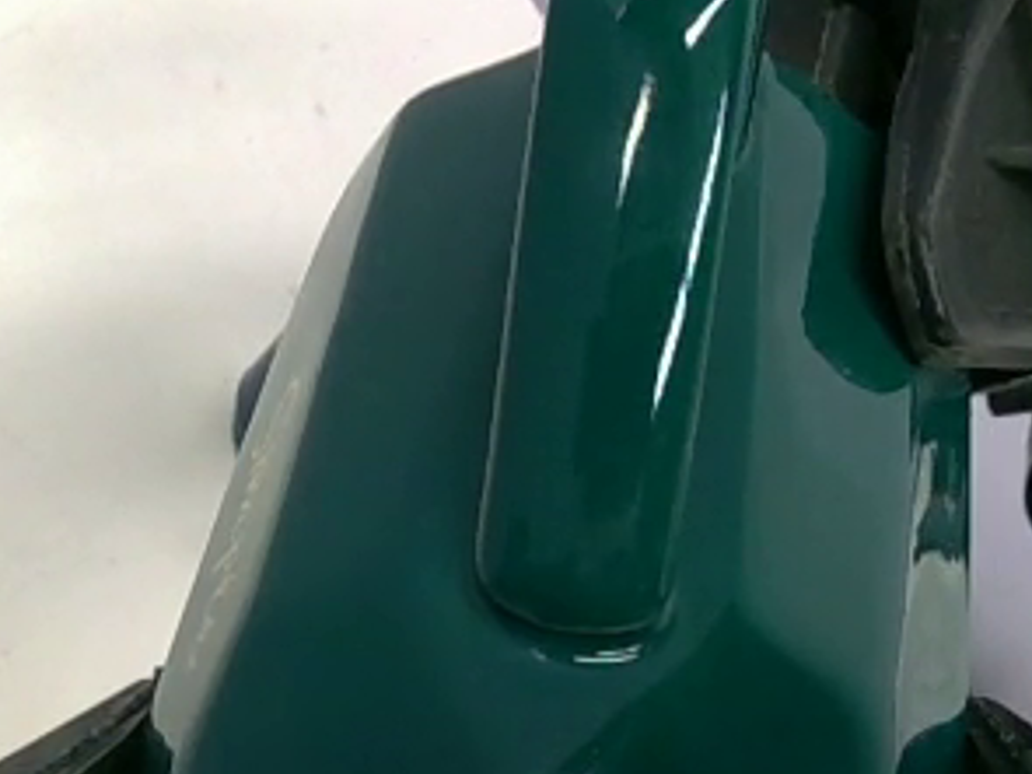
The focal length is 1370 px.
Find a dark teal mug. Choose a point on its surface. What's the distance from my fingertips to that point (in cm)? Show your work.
Where the fingertips would meet: at (570, 718), depth ≈ 14.9 cm
Dark teal mug: at (564, 695), depth ≈ 10.1 cm
Ahead = object depth - fingertip depth = 10.1 - 14.9 = -4.8 cm
Right of the fingertips ≈ 0.1 cm
Down from the fingertips ≈ -0.7 cm
Straight-line distance = sqrt(ahead^2 + right^2 + down^2) = sqrt((-4.8)^2 + 0.1^2 + (-0.7)^2) = 4.9 cm
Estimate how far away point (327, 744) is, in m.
0.102
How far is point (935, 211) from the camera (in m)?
0.138
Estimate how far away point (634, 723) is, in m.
0.101
